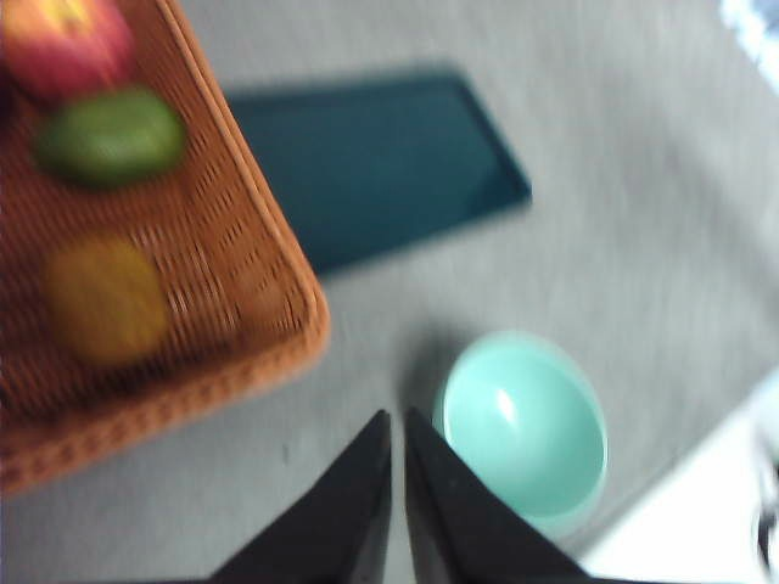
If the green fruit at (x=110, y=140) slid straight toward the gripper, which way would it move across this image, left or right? right
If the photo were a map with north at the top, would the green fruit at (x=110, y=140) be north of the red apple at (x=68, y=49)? no
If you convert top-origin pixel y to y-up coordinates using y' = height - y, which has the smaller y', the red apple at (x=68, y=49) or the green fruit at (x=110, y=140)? the green fruit
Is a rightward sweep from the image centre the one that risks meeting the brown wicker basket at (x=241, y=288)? no
